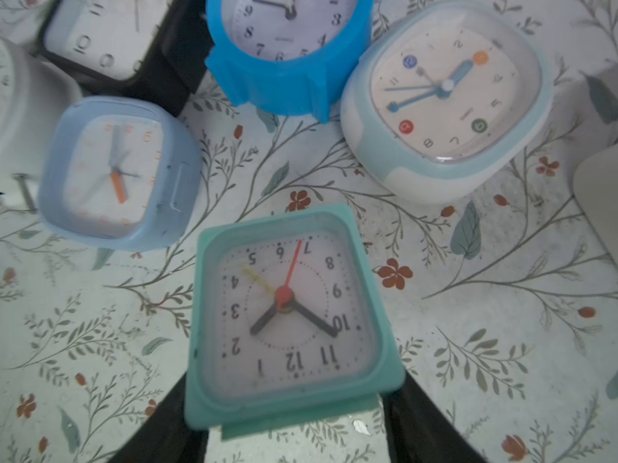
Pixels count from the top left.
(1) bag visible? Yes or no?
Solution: no
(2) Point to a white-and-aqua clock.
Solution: column 447, row 97
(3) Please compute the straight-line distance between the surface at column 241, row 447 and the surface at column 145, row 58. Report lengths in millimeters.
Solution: about 237 mm
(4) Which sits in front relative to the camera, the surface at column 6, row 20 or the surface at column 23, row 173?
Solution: the surface at column 23, row 173
